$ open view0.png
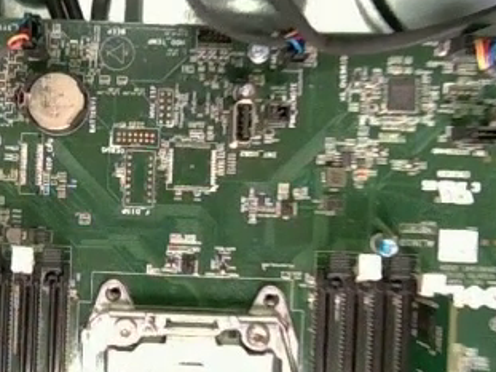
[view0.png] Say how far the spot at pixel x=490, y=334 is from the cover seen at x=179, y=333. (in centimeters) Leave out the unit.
11.2
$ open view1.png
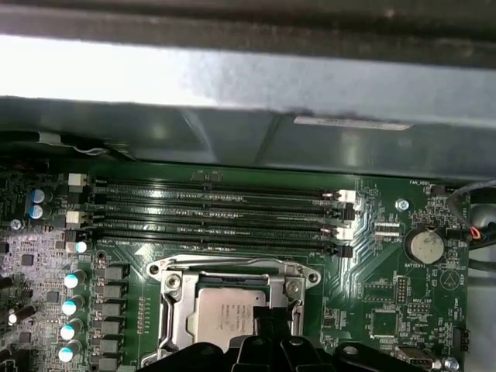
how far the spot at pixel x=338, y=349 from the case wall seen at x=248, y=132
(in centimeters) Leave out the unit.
7.7
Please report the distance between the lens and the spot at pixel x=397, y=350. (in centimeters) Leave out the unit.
18.3
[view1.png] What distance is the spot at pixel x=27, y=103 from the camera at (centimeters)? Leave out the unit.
9.3
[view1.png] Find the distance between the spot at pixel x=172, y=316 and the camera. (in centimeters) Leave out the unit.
17.5
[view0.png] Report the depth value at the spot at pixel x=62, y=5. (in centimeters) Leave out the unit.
23.1
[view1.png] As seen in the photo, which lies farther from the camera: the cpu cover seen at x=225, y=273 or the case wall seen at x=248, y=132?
cpu cover
